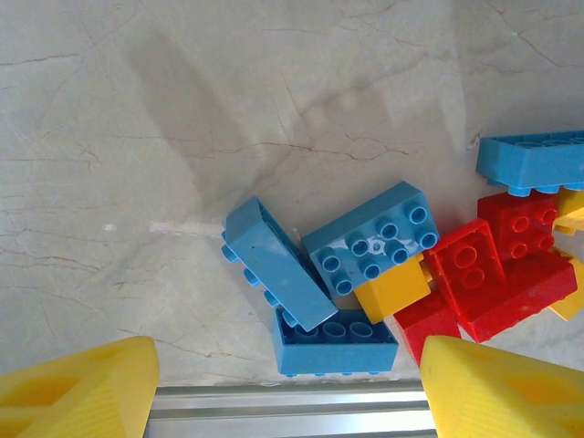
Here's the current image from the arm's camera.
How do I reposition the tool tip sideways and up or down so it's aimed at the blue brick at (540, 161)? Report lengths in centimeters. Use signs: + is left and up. [-11.6, 2.5]
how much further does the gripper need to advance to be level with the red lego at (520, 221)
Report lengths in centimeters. 9.8
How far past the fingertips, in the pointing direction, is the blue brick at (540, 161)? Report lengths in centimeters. 9.0
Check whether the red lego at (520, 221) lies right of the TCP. Yes.
